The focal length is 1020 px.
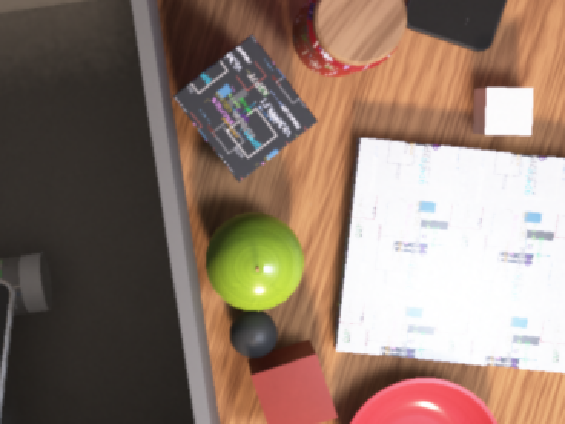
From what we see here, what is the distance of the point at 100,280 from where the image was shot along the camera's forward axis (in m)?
0.765

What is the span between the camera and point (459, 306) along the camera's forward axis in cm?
77.3

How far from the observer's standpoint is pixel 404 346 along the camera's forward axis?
30.40 inches

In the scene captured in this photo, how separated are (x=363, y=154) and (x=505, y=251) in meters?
0.130

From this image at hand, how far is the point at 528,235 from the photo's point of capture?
77.2 cm

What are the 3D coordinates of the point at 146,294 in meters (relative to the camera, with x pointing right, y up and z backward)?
(-0.103, -0.062, -0.769)

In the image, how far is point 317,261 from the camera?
78.0 cm

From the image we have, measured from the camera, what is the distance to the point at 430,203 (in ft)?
2.506

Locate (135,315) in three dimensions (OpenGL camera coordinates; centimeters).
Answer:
(-11.1, -7.9, -77.0)

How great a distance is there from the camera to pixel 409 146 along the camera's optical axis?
759 millimetres

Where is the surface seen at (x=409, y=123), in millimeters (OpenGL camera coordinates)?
(95, 66, -776)

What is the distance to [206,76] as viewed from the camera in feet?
2.108

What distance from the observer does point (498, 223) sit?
2.524ft
